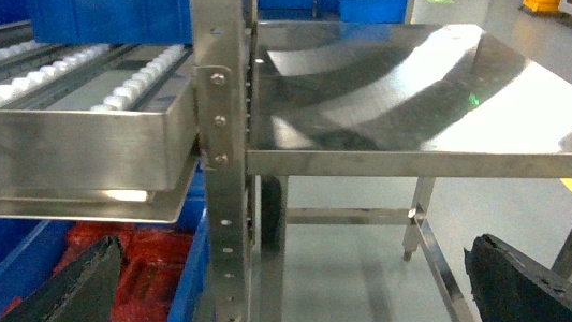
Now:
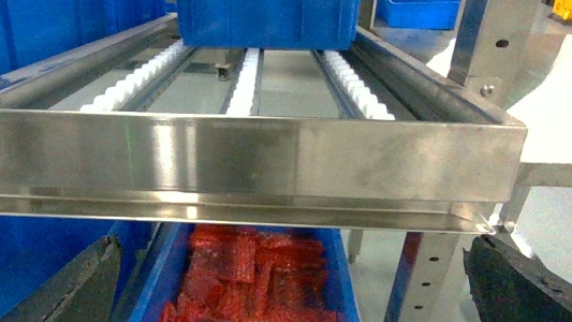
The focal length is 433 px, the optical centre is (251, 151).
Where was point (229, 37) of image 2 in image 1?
[76, 33]
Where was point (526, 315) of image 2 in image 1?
on the gripper
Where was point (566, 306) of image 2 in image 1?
on the gripper
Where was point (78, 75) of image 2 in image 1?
out of view
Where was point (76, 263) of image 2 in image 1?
on the gripper
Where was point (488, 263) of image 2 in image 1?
on the gripper
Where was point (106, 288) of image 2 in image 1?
on the gripper
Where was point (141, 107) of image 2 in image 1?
out of view
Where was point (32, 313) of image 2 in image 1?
on the gripper
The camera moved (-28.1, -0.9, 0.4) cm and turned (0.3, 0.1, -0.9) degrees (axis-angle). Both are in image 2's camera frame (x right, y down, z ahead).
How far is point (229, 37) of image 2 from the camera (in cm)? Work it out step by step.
Match in image 1: (76, 33)
Lens distortion: small
With the camera's turn undone = (76, 33) rotated by (-0.3, -0.1, 0.9) degrees = (77, 33)
Disparity in x = 77 - 229 = -152 px
Pixels from centre = 77 - 251 = -174 px
Depth = (focal length · move right - pixels from centre · move ahead) / disparity = (433 · (-28.1) - (-174) · 0.4) / (-152) = (-12167.3 - (-69.6)) / (-152) = -12097.7 / (-152) = 79.6 cm
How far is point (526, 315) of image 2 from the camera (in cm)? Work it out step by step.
Match in image 1: it moves with the camera, so can't triangulate
Depth ≈ 8.0 cm
